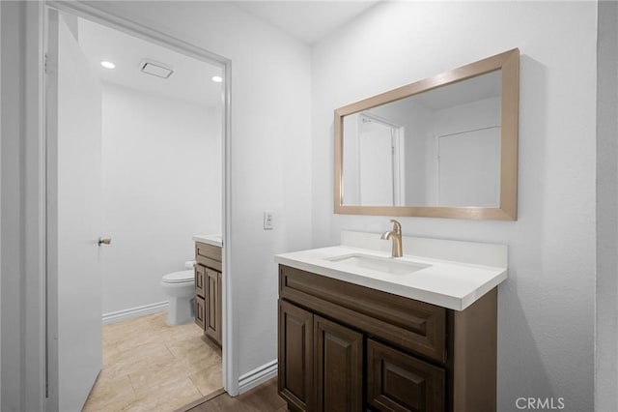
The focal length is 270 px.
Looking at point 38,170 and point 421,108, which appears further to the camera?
point 421,108

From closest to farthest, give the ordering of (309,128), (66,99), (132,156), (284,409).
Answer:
(66,99) → (284,409) → (309,128) → (132,156)

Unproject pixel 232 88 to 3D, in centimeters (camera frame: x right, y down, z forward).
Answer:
(-47, -71, 167)

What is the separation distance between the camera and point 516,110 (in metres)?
1.17

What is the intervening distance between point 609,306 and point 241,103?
1.76 metres

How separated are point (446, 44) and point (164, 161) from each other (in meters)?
2.89

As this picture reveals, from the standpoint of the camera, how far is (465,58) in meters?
1.33

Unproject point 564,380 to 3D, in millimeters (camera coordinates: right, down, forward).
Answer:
(980, 669, 1053)

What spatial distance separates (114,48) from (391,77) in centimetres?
210

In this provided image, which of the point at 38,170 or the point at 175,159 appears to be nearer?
the point at 38,170

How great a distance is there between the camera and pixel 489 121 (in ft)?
4.13

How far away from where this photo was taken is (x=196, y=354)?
2.12 m

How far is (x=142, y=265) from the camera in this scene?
9.58ft

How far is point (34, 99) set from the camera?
1.08 metres

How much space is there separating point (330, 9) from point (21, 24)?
4.96 feet

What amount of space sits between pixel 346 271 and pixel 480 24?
129cm

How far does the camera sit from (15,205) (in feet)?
3.49

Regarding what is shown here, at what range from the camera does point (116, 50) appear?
7.04 ft

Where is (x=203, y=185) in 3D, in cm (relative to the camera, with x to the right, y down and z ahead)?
(-131, -26, 340)

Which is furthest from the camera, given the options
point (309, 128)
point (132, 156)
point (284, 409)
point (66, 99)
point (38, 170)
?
point (132, 156)

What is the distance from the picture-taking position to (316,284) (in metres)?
1.29

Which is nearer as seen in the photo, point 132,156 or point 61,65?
point 61,65

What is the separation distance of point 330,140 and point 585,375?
1703 mm
